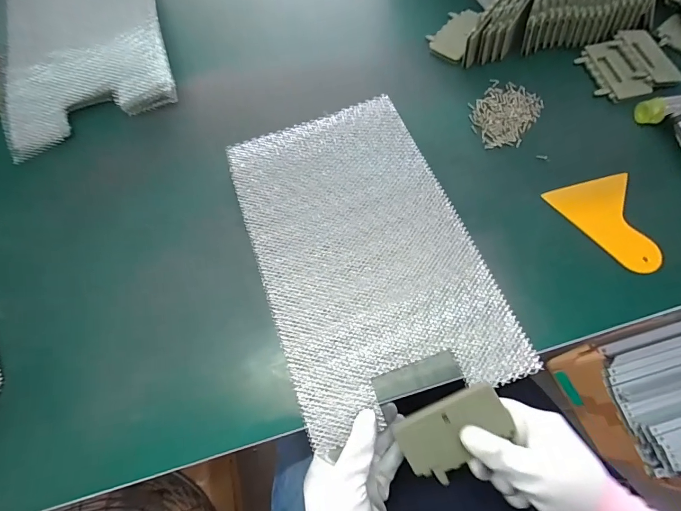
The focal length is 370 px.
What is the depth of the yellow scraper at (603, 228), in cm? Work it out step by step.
Opposite edges: (559, 188), (658, 270)
Actual size ≈ 12.5 cm
Size in the image = √((658 - 559)² + (270 - 188)²) = 129 px
Distance = focal length × actual size / size in the image = 370 × 12.5 / 129 = 35.9 cm
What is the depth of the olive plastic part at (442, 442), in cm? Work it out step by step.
Opposite edges: (407, 462), (504, 406)
Actual size ≈ 8.7 cm
Size in the image = √((504 - 407)² + (462 - 406)²) = 112 px
Distance = focal length × actual size / size in the image = 370 × 8.7 / 112 = 28.7 cm
